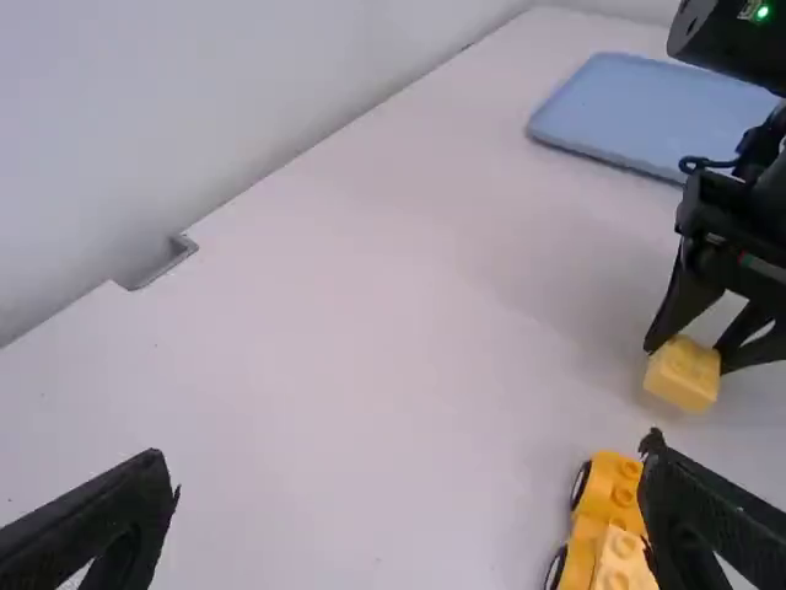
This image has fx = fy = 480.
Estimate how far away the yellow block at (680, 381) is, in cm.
28.5
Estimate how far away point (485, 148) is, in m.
0.515
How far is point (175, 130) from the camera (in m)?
0.400
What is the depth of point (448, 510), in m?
0.259
